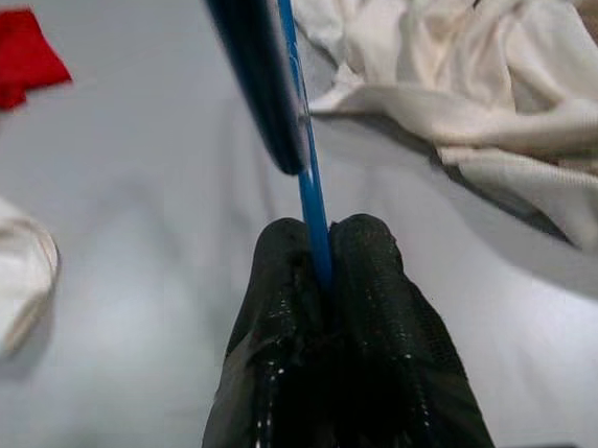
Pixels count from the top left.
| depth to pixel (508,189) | 0.218 meters |
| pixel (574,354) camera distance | 0.168 meters |
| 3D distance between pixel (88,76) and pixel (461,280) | 0.256 meters |
